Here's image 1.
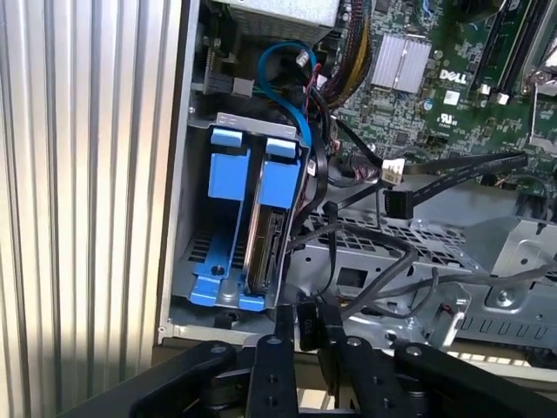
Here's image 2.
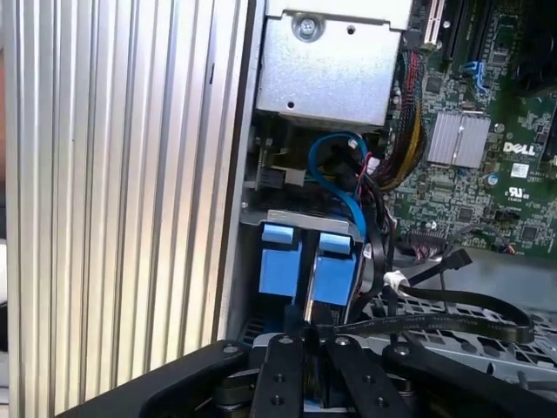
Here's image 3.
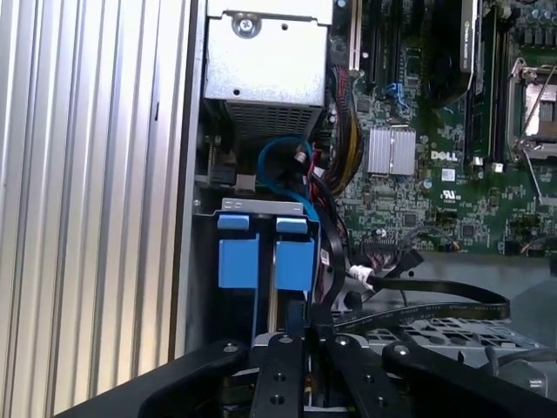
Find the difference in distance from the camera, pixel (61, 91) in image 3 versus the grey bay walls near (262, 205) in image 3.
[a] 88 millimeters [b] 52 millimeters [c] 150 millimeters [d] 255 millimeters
c
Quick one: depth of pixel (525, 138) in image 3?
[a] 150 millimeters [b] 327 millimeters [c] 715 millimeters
b
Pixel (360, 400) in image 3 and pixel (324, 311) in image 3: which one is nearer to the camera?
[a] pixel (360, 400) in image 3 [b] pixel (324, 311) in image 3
a
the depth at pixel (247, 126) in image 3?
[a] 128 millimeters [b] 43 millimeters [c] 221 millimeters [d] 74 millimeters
c
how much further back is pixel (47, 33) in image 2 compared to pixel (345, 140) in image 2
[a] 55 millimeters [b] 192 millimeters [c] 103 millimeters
c
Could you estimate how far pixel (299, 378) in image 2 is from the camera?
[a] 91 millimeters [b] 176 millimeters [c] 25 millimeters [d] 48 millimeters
a
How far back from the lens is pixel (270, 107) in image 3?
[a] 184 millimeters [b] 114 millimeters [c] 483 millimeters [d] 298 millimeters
a
